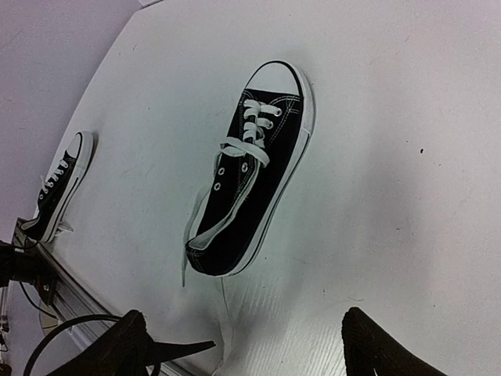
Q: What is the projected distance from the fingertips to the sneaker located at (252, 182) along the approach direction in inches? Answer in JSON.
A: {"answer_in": 6.4}
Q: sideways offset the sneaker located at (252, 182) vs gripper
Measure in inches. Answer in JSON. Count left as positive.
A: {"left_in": -0.2}
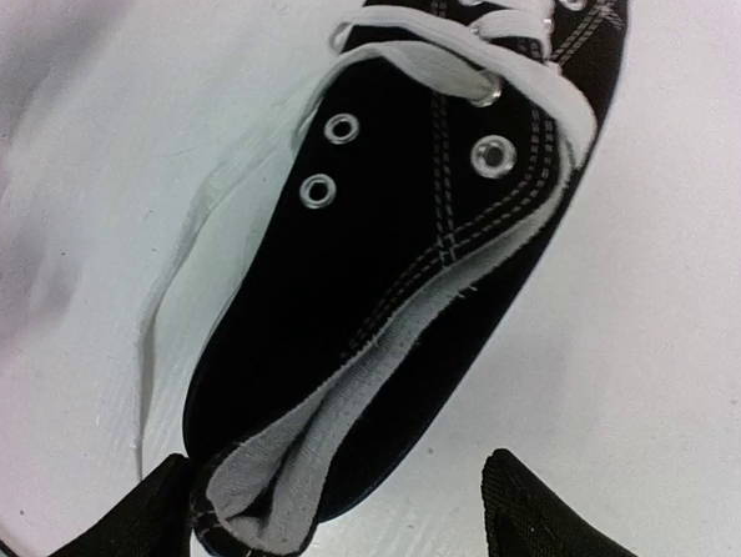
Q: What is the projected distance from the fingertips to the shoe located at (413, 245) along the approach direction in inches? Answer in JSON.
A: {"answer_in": 0.9}
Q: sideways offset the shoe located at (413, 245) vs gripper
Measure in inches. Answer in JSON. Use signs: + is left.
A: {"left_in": -0.5}
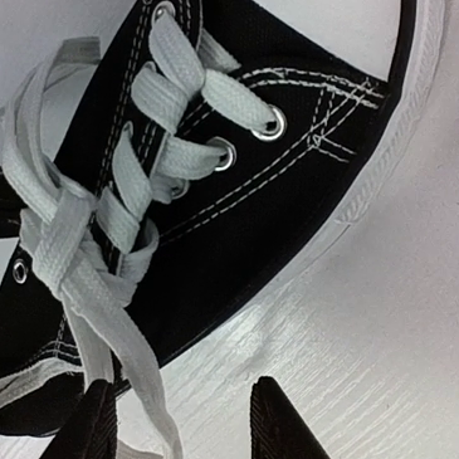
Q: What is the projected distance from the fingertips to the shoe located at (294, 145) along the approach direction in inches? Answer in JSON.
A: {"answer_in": 1.3}
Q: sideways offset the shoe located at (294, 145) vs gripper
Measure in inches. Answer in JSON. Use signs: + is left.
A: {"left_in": -1.0}
